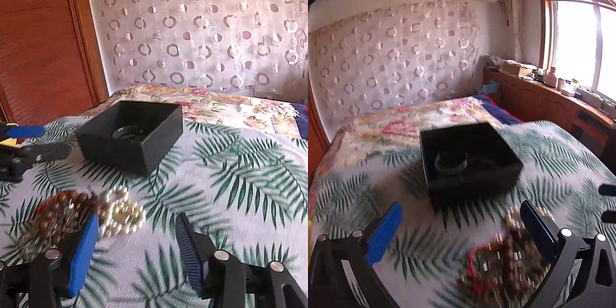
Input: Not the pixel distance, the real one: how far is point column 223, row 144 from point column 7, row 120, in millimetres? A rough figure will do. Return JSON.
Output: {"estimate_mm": 983}
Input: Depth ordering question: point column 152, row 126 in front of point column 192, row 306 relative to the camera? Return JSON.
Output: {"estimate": false}
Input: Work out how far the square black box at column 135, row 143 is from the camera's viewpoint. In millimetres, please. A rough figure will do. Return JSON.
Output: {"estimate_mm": 233}
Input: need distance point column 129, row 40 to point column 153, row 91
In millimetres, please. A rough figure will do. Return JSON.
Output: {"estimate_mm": 1034}
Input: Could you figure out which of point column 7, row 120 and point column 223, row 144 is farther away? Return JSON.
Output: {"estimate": "point column 7, row 120"}
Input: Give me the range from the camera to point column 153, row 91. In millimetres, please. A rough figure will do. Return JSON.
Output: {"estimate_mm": 1427}
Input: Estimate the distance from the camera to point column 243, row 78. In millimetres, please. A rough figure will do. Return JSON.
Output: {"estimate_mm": 1791}
